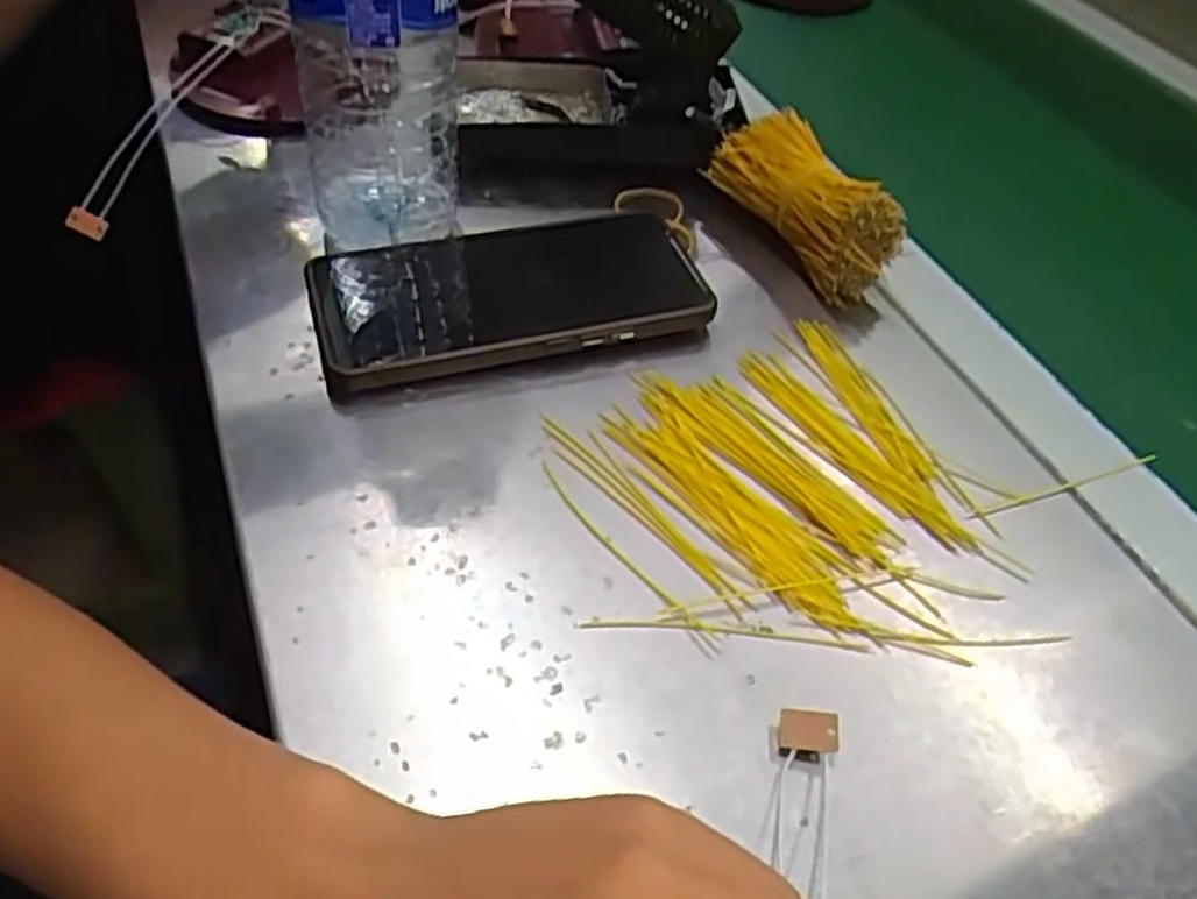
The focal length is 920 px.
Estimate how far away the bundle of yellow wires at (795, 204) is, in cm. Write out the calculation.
Edges: (737, 129), (879, 278)
True size ≈ 9.4 cm
Size in the image = √((879 − 737)² + (278 − 129)²) = 206 px
Depth = focal length × true size / size in the image = 920 × 9.4 / 206 = 42.0 cm
